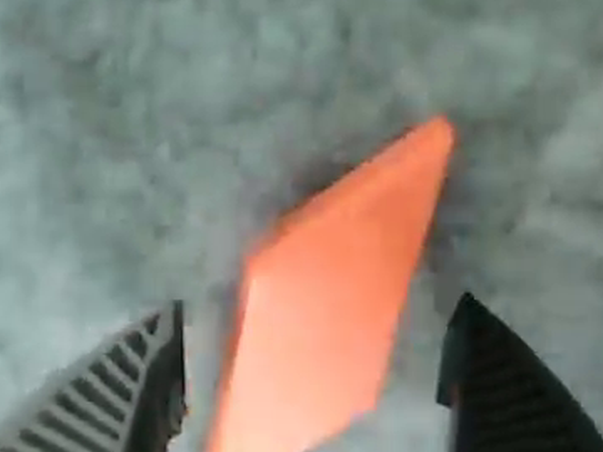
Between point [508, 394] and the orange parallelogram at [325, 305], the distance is 28 millimetres.
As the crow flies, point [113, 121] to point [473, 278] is 61 millimetres.
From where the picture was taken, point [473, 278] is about 123 millimetres away.
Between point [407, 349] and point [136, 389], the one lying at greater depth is point [407, 349].
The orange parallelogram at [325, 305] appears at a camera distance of 113 millimetres.
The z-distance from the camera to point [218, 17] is 103 millimetres.
